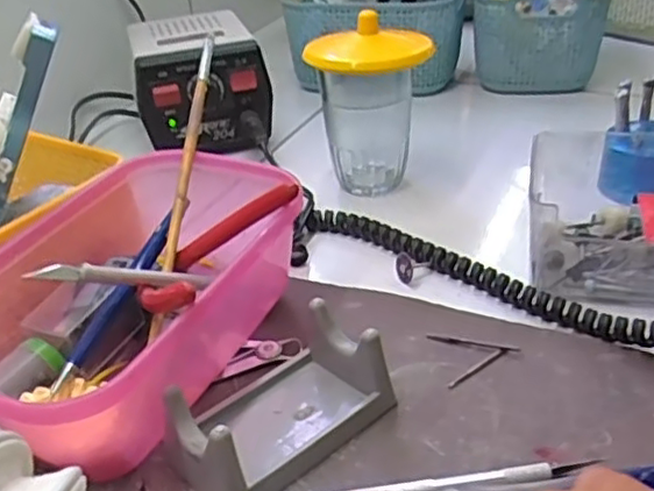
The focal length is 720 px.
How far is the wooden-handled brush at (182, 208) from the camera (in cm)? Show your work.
Edges: (211, 37), (153, 340)
Real span parallel to the image plane ~ 16.9 cm
Apparent span = sqrt((211 - 153)**2 + (340 - 37)**2) = 309 px
Distance = focal length * real span / apparent span = 720 * 16.9 / 309 = 39.4 cm
